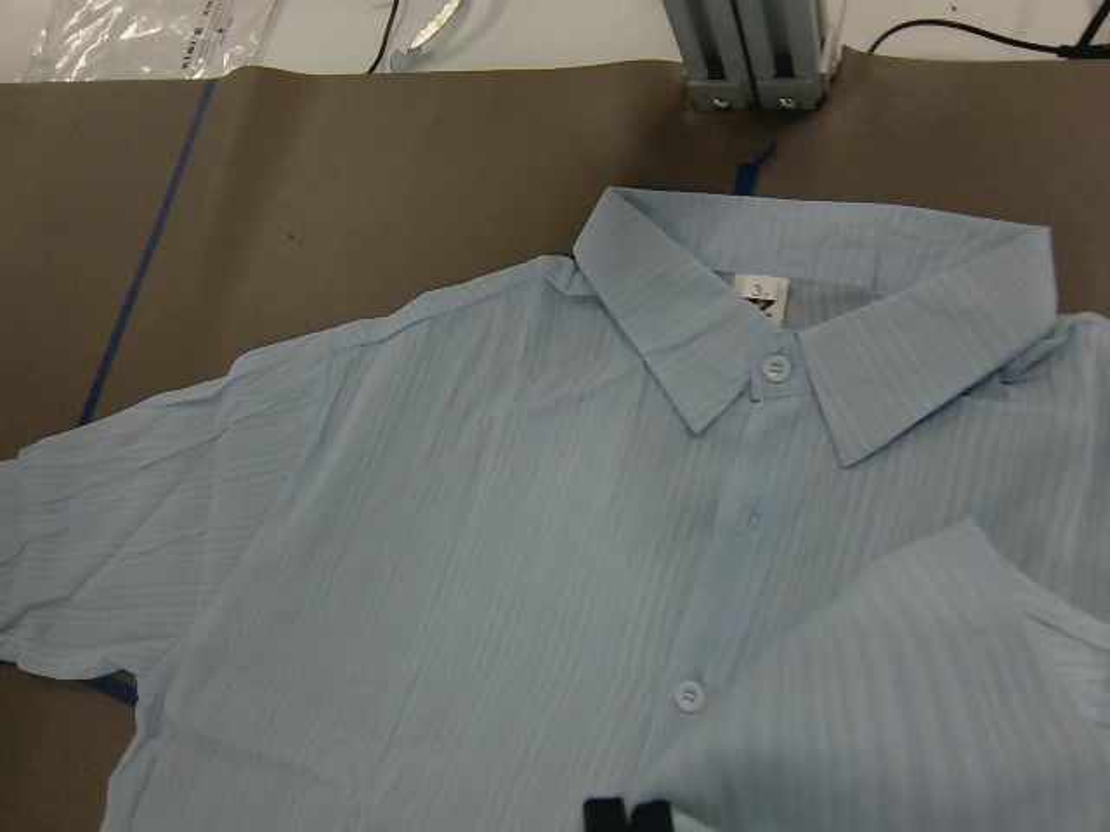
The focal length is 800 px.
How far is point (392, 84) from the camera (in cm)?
50.6
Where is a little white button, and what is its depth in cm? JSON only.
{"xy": [687, 694], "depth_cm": 33.8}
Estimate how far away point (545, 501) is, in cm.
38.7
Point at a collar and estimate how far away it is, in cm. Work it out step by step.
Position in the image: (961, 286)
Edge pixels: (612, 318), (1029, 346)
Apparent size = sqrt((1029 - 612)^2 + (346 - 318)^2) = 418 px
True size ≈ 18.0 cm
Depth = focal length * true size / apparent size = 800 * 18.0 / 418 = 34.4 cm
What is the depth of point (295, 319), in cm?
48.2
